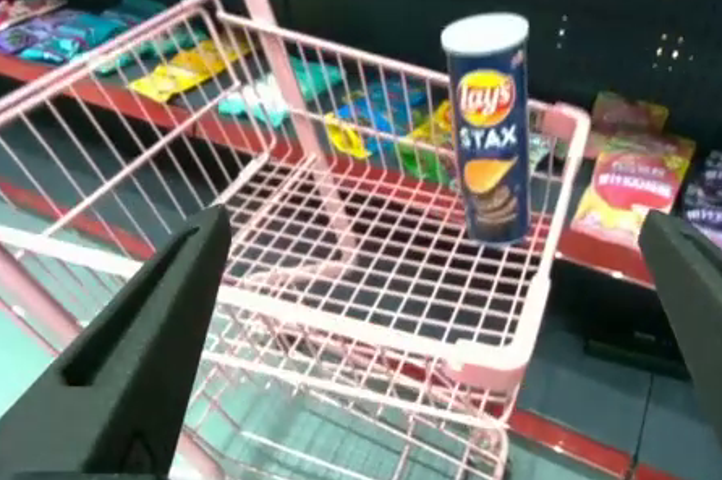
Q: Where along the depth axis is the can located at (488, 128), counting from the camera? I need it in inches.
A: 17.6 inches
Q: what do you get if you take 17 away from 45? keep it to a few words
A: it's 28
Q: The can located at (488, 128) — real length? I need it in inches.
A: 8.1 inches
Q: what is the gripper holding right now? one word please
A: nothing
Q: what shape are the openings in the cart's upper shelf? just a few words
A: small squares or rectangles
Q: Before I pick it up, is the can located at (488, 128) wider than 4 inches?
A: no
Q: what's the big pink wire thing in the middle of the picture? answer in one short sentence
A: it's a shopping cart.
